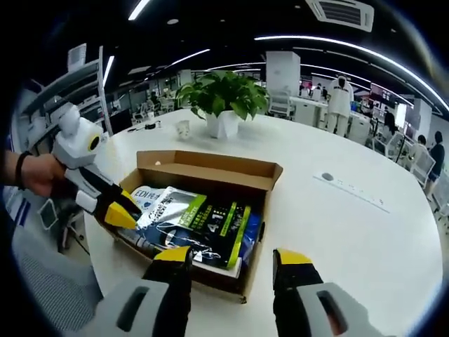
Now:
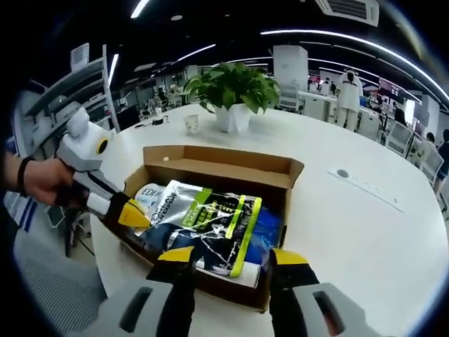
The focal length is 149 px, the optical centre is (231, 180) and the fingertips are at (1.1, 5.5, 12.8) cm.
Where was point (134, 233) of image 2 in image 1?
[129, 231]
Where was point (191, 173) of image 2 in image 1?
[181, 176]
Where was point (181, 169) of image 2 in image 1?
[172, 173]
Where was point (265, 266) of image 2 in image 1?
[247, 259]
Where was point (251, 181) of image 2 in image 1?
[236, 184]
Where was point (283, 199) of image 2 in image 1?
[263, 200]
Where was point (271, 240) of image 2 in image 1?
[251, 236]
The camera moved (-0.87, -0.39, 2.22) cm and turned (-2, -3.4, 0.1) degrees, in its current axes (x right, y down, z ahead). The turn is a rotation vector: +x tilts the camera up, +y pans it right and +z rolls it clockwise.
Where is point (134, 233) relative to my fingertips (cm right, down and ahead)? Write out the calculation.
Match in image 1: (129, 231)
Lens distortion: too large to triangulate
Depth ≈ 16.7 cm
Right of the camera ≈ -13.8 cm
Down from the camera ≈ 7.4 cm
From the fingertips = (right, down, depth) - fingertips = (-13.8, 7.4, 16.7) - (1.1, 5.5, 12.8) = (-14.9, 1.9, 3.9) cm
Would closing now pinch that exact spot? no
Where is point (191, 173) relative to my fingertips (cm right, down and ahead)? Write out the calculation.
Match in image 1: (181, 176)
Lens distortion: small
Corrected for the turn = (181, 176) rotated by (2, 3.4, -0.1) degrees = (191, 171)
Shift in y = 171 - 173 = -2 px, too small to triangulate
Depth ≈ 24.4 cm
Right of the camera ≈ -6.9 cm
Down from the camera ≈ -1.3 cm
From the fingertips = (right, down, depth) - fingertips = (-6.9, -1.3, 24.4) - (1.1, 5.5, 12.8) = (-8.0, -6.8, 11.6) cm
Would closing now pinch that exact spot? no
